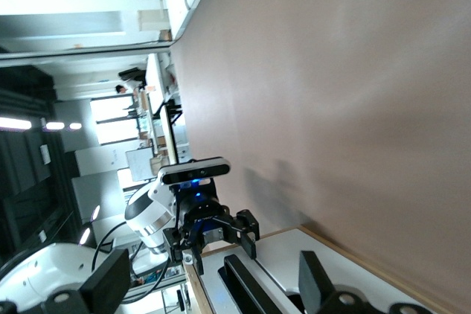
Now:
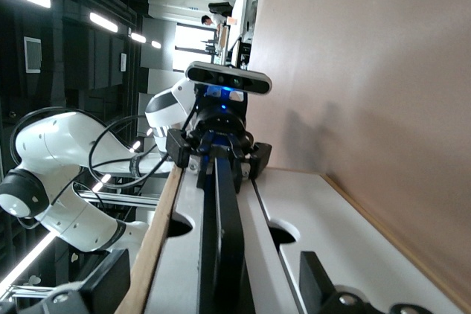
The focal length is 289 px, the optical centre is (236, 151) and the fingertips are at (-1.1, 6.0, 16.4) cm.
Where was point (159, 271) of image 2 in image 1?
out of view
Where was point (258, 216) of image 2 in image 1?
[274, 289]
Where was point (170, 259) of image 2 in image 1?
out of view
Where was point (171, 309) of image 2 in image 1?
out of view
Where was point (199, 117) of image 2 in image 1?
[182, 210]
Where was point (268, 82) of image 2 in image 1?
[228, 164]
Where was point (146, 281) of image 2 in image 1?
out of view
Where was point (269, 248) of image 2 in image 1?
out of view
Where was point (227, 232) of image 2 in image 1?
out of view
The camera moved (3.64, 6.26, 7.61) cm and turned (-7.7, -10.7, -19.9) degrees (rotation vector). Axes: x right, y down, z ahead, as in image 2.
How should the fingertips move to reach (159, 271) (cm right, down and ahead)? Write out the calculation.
Match in image 1: out of view, so can't triangulate
Depth by eye ≈ 16.9 cm
Right of the camera = (x - centre x) · depth / focal length = (159 - 236) · 16.9 / 289 = -4.5 cm
Down from the camera = (y - centre y) · depth / focal length = (271 - 151) · 16.9 / 289 = 7.0 cm
Offset = (right, down, depth) - fingertips = (-4.5, 7.0, 16.9) - (-1.1, 6.0, 16.4) = (-3.4, 1.0, 0.5) cm
If I closed now, would that point be between the fingertips? maybe
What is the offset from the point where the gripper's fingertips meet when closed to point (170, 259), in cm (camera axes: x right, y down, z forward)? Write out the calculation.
Match in image 1: out of view, so can't triangulate
Depth by eye ≈ 18.0 cm
Right of the camera = (x - centre x) · depth / focal length = (170 - 236) · 18.0 / 289 = -4.1 cm
Down from the camera = (y - centre y) · depth / focal length = (259 - 151) · 18.0 / 289 = 6.7 cm
Offset = (right, down, depth) - fingertips = (-4.1, 6.7, 18.0) - (-1.1, 6.0, 16.4) = (-3.0, 0.7, 1.6) cm
If I closed now, would that point be between the fingertips? no
